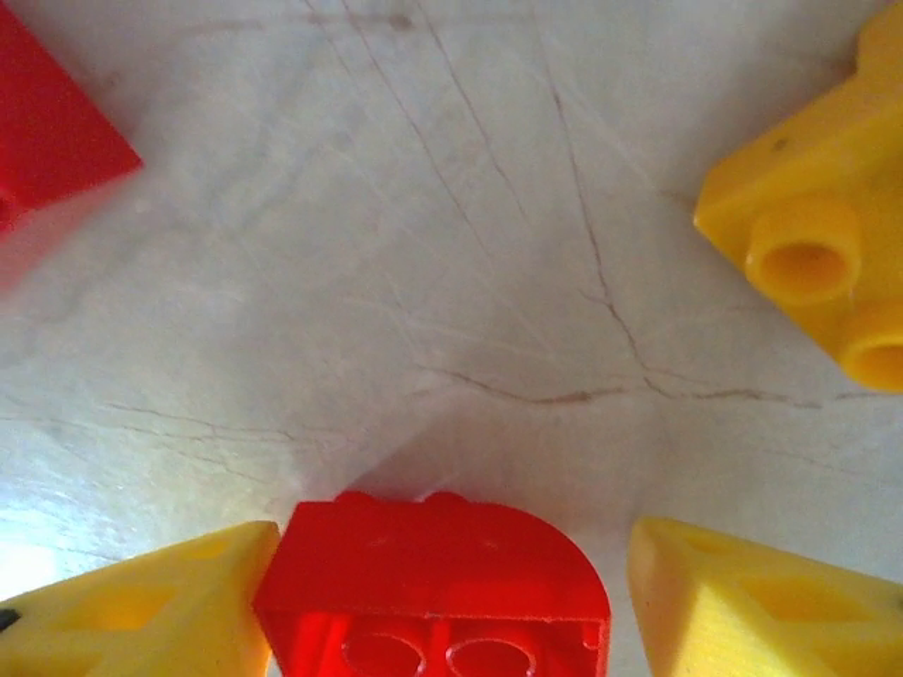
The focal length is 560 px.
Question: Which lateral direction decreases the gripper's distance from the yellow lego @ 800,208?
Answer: right

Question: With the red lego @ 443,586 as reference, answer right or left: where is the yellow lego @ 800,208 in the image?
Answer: right

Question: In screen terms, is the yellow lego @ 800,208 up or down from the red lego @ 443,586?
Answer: up

